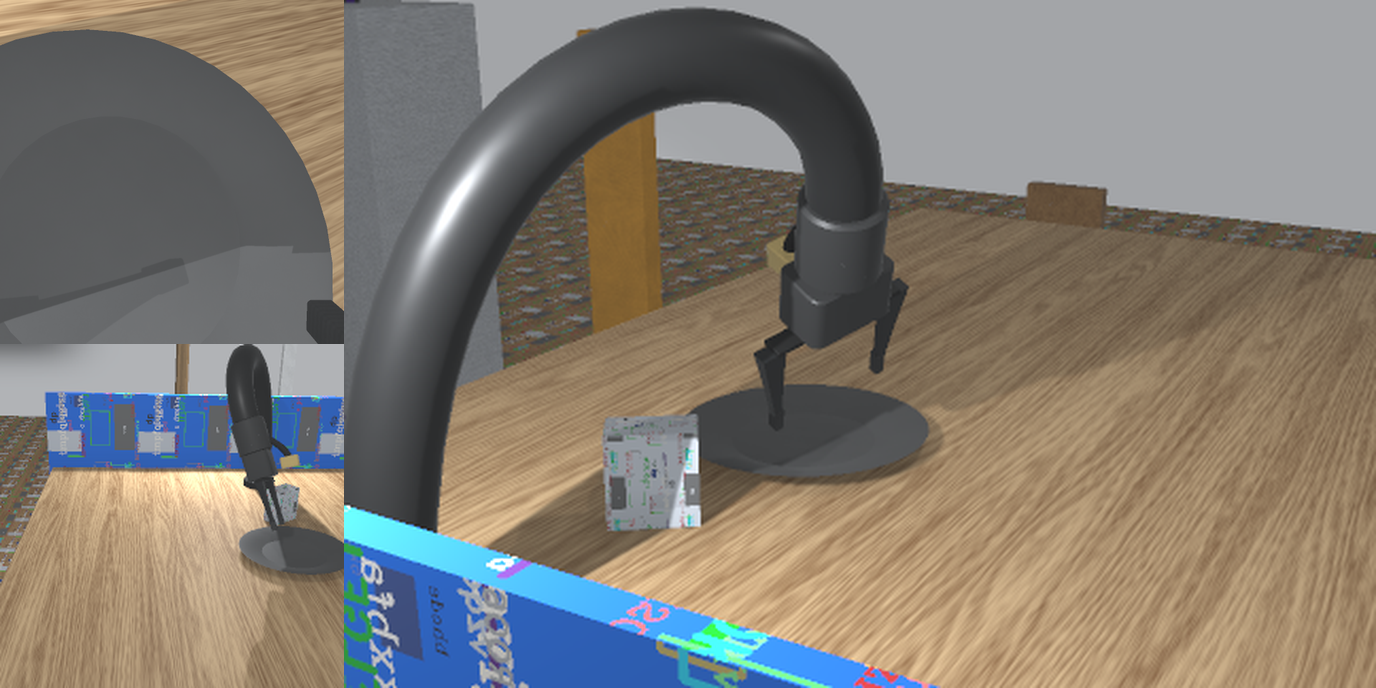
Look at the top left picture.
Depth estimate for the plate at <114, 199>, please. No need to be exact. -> Roughly 18 cm.
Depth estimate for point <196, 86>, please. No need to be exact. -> Roughly 21 cm.
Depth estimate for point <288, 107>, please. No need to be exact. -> Roughly 25 cm.
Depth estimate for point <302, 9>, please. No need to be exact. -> Roughly 29 cm.
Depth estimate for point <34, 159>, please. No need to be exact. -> Roughly 17 cm.
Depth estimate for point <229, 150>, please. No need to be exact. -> Roughly 21 cm.
